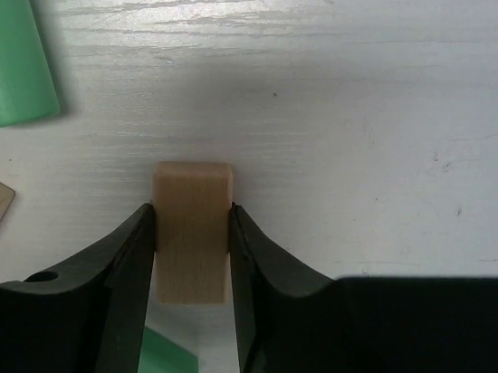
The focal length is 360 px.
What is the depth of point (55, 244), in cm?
15.4
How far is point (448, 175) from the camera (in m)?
0.15
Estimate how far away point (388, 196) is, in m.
0.15
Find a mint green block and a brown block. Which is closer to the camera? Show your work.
Mint green block: at (167, 366), depth ≈ 16.0 cm
Brown block: at (193, 192), depth ≈ 13.1 cm
Compare the depths: 13.1 < 16.0
Answer: brown block
